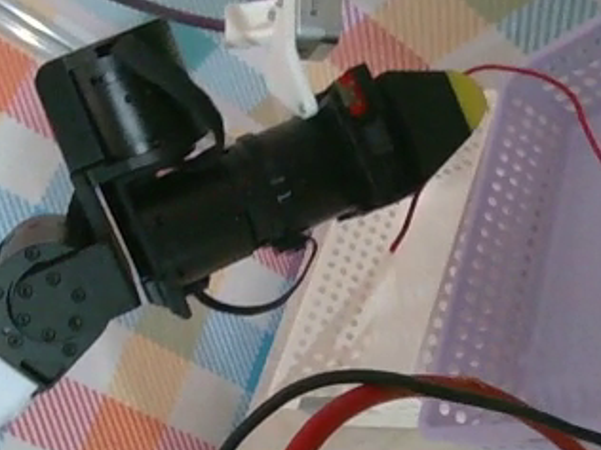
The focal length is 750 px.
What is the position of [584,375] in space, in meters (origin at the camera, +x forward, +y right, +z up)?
(0.520, 0.195, -0.104)

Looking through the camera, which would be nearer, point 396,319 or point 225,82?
point 396,319

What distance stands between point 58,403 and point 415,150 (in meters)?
0.64

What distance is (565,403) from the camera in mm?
520

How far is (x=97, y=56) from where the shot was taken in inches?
12.99

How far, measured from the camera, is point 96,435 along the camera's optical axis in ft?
2.84

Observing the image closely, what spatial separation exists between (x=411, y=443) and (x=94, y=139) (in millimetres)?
418

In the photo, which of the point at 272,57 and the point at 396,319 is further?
the point at 396,319

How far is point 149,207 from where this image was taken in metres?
0.35

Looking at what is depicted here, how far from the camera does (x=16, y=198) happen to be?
89.2 cm

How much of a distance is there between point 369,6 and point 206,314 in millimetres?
448

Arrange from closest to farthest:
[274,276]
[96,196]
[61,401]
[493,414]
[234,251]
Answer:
1. [96,196]
2. [234,251]
3. [493,414]
4. [61,401]
5. [274,276]

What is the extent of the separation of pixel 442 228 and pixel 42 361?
1.657ft

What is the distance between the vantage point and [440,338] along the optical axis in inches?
21.14

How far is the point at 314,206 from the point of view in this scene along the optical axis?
0.37 m

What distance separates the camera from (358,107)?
0.36m

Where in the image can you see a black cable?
[449, 395]

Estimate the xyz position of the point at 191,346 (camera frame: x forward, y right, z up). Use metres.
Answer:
(0.967, -0.144, -0.160)
